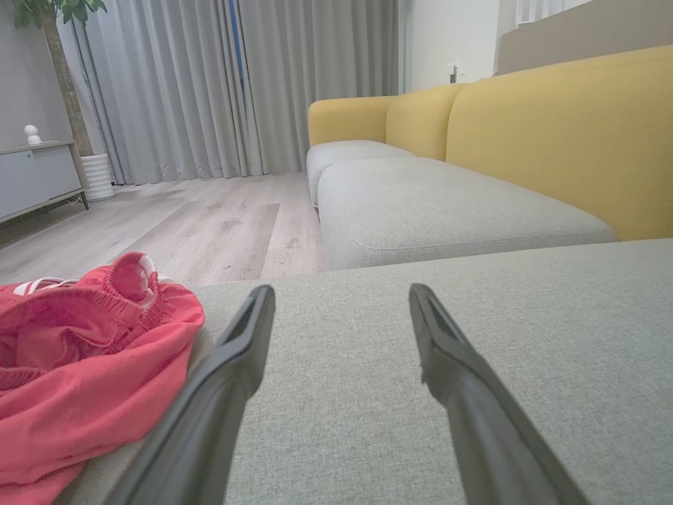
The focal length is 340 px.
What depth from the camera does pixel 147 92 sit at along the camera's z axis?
10.943 feet

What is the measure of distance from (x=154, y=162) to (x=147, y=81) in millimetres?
764

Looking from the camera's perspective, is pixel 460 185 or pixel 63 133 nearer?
pixel 460 185

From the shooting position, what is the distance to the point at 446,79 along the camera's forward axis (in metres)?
2.33

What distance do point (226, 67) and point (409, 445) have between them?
3.83 metres

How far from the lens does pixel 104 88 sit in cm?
329.0

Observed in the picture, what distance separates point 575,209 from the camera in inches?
29.14

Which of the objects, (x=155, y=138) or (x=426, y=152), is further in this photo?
(x=155, y=138)

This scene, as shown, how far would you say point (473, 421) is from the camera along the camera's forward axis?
64 mm

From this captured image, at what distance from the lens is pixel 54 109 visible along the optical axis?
2.76 metres

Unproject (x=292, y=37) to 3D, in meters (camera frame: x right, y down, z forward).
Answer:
(-0.414, -2.045, 3.312)

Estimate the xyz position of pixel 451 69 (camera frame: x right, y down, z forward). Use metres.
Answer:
(0.745, -1.186, 2.242)

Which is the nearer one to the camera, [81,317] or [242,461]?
[242,461]

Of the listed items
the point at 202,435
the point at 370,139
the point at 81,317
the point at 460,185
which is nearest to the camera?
the point at 202,435

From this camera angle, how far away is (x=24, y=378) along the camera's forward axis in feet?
0.65

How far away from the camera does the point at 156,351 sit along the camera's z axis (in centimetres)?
23.7

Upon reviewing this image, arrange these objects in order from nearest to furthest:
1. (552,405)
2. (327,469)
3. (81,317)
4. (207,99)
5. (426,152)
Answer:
(327,469)
(552,405)
(81,317)
(426,152)
(207,99)

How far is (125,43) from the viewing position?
125.71 inches

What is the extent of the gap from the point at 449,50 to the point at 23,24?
10.039 feet

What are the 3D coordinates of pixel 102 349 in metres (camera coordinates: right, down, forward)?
(-0.169, 0.070, 0.242)

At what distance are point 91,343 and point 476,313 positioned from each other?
1.023 feet

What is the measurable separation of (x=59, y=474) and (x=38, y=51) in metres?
3.68

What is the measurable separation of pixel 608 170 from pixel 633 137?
0.258ft
